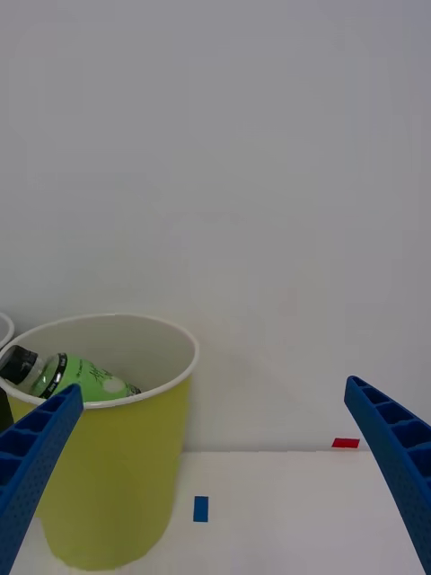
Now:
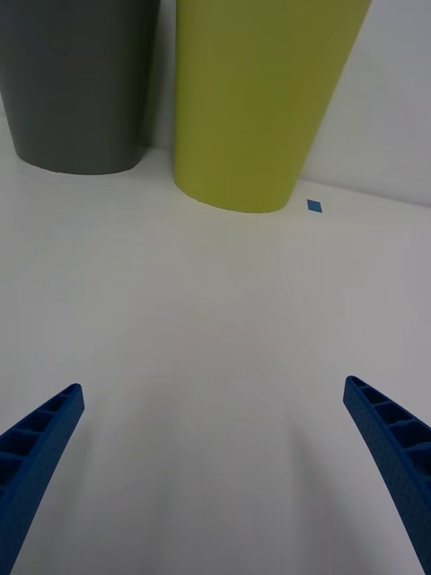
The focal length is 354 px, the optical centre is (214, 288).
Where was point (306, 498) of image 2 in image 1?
out of view
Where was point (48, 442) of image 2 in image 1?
on the gripper
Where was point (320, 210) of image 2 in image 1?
[207, 514]
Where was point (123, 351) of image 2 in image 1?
out of view
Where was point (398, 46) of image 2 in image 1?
[244, 342]
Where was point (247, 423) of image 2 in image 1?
out of view
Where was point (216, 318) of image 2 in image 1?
out of view
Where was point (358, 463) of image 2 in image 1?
out of view
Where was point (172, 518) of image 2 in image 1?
out of view
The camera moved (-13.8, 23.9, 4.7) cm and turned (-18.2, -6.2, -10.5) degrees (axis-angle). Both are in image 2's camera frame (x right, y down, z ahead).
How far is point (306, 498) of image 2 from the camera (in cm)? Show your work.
Same point in image 1: out of view, so can't triangulate
Depth by eye ≈ 16.7 cm
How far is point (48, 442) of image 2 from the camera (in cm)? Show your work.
Same point in image 1: it moves with the camera, so can't triangulate
Depth by eye ≈ 11.0 cm
